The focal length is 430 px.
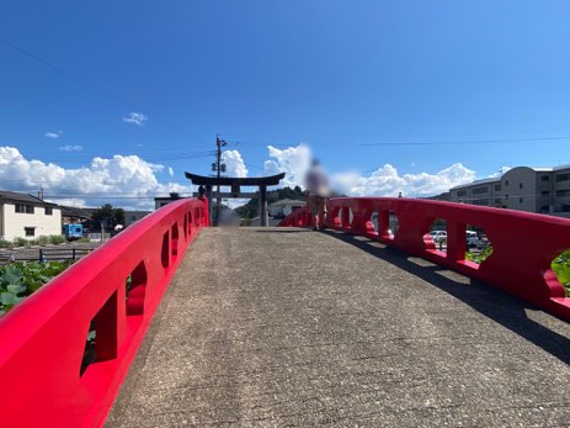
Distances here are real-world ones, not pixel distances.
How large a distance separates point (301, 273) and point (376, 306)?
1296 mm

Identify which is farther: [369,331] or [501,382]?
[369,331]

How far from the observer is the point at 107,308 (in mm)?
2491

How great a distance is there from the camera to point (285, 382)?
2562mm

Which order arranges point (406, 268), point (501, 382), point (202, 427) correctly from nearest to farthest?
1. point (202, 427)
2. point (501, 382)
3. point (406, 268)

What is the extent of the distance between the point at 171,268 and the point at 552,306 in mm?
3683

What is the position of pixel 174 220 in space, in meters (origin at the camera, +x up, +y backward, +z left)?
(-0.08, -5.07, 1.32)

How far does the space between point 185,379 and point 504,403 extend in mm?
1831

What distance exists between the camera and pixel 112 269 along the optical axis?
2.34m

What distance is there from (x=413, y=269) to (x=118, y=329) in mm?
3737

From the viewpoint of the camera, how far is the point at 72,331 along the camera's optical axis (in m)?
1.75

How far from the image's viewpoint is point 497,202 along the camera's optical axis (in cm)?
5996

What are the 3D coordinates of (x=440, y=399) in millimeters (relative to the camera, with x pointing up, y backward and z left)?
(-1040, -2462, -866)

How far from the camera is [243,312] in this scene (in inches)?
145

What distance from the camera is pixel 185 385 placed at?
2.53 metres

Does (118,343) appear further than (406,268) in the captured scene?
No

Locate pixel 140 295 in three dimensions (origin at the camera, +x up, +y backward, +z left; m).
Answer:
(-0.64, -3.29, 1.12)

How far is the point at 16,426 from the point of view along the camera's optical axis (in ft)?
4.43

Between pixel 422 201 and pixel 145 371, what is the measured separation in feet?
14.5

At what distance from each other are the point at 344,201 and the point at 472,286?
484 centimetres

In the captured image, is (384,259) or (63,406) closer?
(63,406)

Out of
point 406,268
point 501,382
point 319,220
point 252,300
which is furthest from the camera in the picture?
point 319,220

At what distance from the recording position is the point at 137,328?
299 cm
